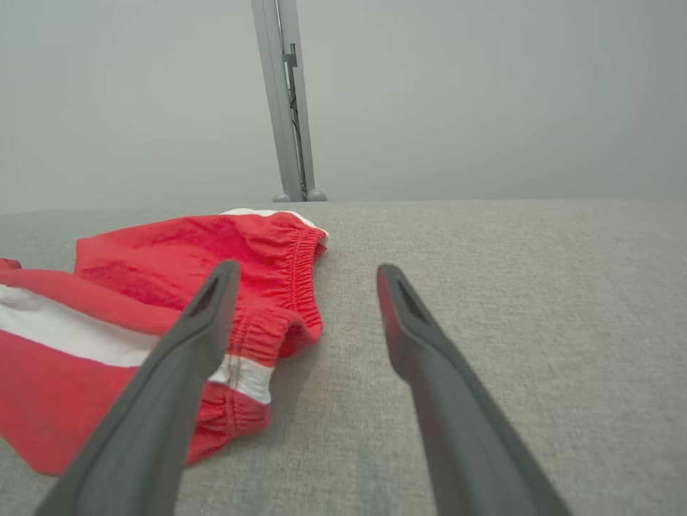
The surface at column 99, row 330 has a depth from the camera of 15.9 cm.
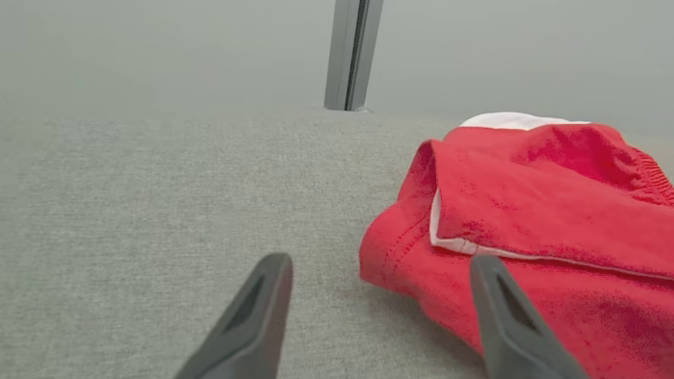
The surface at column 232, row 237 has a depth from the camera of 23.2 cm.
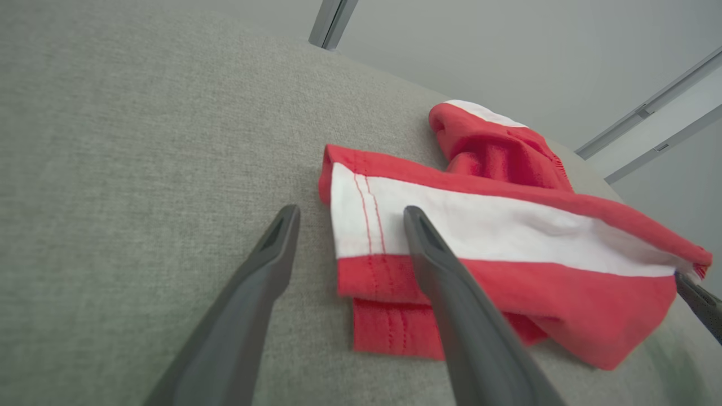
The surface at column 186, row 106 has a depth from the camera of 14.0 cm.
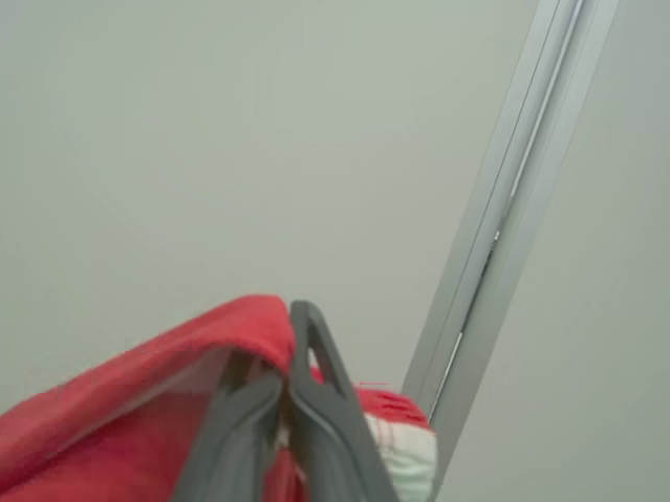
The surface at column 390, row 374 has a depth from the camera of 56.3 cm.
